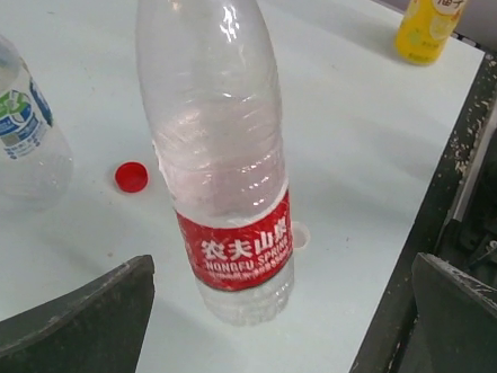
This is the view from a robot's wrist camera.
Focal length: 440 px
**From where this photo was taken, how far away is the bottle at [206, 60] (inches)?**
6.7

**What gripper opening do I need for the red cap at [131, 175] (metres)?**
0.031

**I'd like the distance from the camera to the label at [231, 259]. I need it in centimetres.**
22.9

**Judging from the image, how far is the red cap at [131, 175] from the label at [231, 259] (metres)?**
0.269

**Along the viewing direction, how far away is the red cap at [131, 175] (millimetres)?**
454

